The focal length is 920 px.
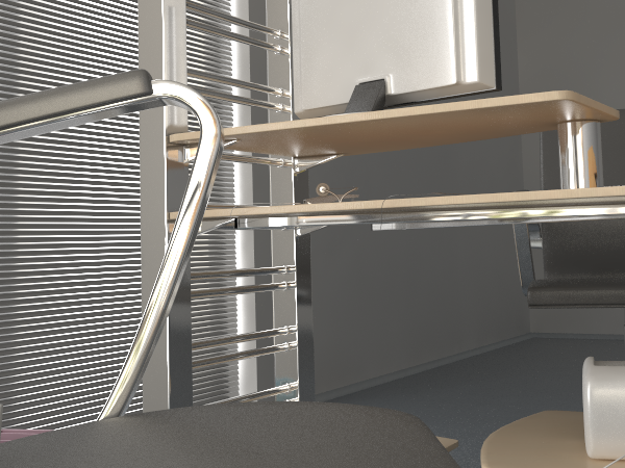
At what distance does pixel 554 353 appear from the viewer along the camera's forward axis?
5.29 metres

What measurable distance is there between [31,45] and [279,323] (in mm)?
1201

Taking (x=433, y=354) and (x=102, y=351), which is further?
(x=433, y=354)

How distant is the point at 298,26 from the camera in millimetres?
2009

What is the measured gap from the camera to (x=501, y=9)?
5.99 m

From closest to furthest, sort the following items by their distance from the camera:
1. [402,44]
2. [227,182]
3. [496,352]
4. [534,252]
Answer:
[402,44]
[227,182]
[496,352]
[534,252]

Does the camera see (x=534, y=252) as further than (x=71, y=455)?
Yes

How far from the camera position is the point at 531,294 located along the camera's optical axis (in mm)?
2296

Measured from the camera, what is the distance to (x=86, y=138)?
2.96m

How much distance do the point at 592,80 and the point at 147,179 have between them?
4.66 metres

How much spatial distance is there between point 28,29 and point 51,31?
9 centimetres

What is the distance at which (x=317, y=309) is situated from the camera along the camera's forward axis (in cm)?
396

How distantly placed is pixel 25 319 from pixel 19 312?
0.03m

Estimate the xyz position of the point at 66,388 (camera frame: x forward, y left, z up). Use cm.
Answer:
(288, 75, -47)

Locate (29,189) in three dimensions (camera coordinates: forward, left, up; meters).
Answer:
(2.77, 0.84, 0.13)

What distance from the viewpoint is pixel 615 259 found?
8.87 ft

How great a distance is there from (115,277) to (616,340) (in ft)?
12.5

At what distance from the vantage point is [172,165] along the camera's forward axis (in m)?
1.91

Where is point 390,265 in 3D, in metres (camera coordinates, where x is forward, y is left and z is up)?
(4.54, -0.38, -0.15)

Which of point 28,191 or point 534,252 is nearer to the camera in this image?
point 28,191

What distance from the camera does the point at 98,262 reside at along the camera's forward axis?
300 centimetres

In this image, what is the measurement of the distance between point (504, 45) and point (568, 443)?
185 inches

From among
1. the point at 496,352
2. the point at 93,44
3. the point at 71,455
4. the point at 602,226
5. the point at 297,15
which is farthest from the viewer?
the point at 496,352
